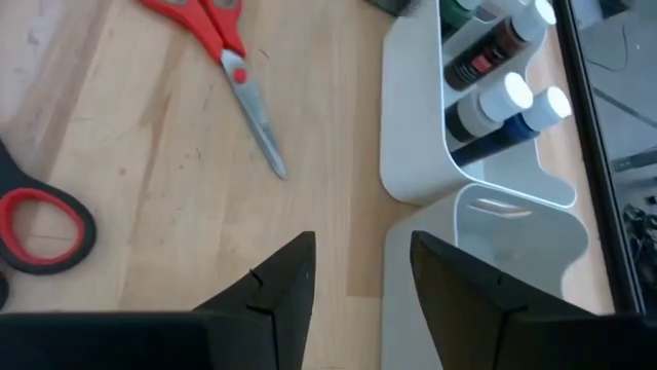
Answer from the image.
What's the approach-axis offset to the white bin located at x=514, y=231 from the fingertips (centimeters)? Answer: Around 14.7 cm
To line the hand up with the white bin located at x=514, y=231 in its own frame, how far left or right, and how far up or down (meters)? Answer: Right 0.142 m; down 0.075 m
